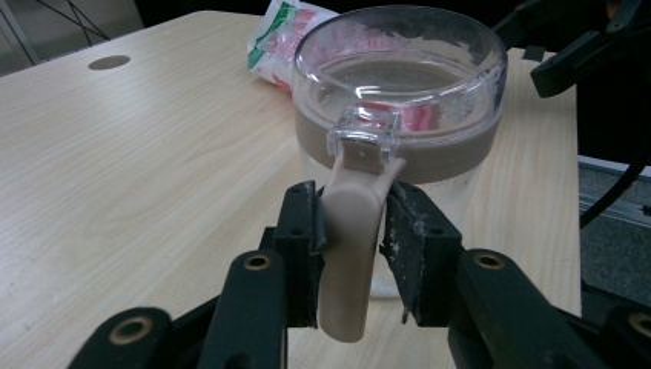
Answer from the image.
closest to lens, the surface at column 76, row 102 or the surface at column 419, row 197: the surface at column 419, row 197
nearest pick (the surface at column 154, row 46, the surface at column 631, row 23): the surface at column 631, row 23
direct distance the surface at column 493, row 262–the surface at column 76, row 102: 411 millimetres
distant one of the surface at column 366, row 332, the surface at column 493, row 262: the surface at column 366, row 332
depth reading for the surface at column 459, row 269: 70 millimetres
